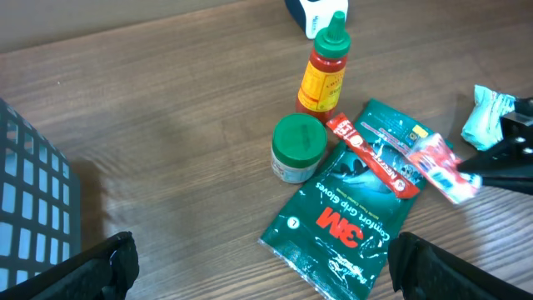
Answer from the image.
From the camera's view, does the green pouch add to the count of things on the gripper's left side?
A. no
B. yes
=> A
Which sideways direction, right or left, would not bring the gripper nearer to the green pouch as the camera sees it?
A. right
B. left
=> B
